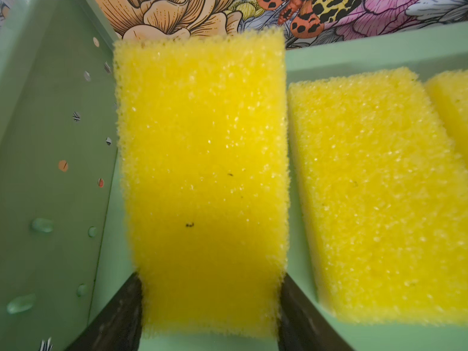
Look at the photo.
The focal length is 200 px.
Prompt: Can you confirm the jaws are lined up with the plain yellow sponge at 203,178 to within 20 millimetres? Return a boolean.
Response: False

